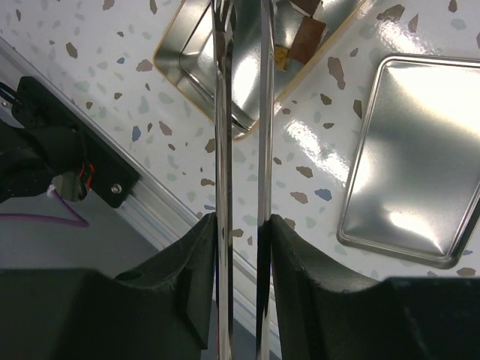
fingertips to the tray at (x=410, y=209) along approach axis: 8.7 centimeters
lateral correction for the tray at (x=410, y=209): right
